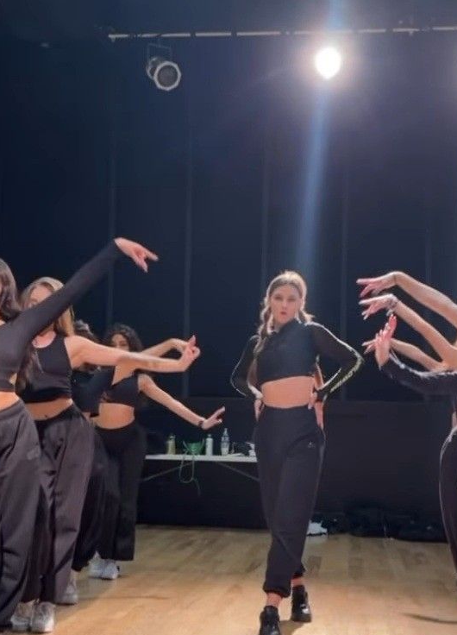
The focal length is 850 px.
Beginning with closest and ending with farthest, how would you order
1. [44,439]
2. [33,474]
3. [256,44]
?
[33,474], [44,439], [256,44]

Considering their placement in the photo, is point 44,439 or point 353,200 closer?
point 44,439

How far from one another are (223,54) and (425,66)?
184 cm

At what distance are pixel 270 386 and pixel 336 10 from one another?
397 centimetres

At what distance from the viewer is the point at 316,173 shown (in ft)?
29.4

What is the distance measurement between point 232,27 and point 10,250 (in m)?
3.44

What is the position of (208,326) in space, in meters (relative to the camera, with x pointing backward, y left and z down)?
(-8.77, 0.21, 0.09)

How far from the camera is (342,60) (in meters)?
7.74

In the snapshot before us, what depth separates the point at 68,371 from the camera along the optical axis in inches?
149

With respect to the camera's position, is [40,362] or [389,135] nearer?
[40,362]

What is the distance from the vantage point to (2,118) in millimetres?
8785

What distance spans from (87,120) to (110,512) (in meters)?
5.11

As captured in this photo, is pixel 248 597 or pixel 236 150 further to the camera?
pixel 236 150

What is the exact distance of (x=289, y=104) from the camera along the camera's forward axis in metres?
8.76

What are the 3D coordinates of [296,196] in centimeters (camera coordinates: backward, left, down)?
(-898, -71, -126)

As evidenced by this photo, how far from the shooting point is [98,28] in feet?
24.2

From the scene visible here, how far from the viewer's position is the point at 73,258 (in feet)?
29.4

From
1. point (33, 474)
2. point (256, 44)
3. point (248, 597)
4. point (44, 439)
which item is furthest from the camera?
point (256, 44)

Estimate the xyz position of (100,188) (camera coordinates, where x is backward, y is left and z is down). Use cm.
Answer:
(-908, 135, -136)

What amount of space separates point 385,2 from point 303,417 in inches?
160

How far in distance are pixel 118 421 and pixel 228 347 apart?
3.62m

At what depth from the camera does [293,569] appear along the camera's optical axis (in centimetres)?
355

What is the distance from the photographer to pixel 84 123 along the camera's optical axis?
8.96 m
